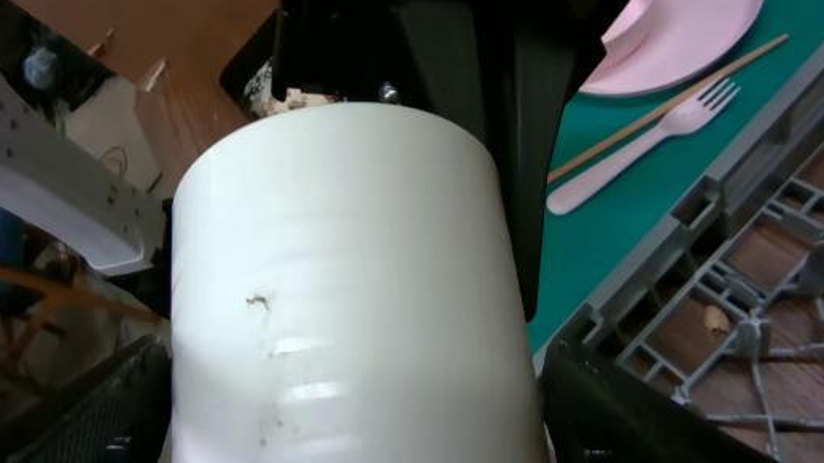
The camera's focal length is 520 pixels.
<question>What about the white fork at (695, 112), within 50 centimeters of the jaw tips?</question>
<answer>Yes</answer>
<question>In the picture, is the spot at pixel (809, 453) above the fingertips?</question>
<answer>No.</answer>
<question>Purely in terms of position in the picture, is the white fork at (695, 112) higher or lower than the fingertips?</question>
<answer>In the picture, the white fork at (695, 112) appears higher than the fingertips.</answer>
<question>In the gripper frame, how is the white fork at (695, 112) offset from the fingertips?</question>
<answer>Shift 25.6 centimeters to the right, 4.8 centimeters down and 30.3 centimeters forward.</answer>
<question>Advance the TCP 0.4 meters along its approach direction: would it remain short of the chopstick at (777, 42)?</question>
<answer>No</answer>
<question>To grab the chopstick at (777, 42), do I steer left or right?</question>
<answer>My answer: right.</answer>
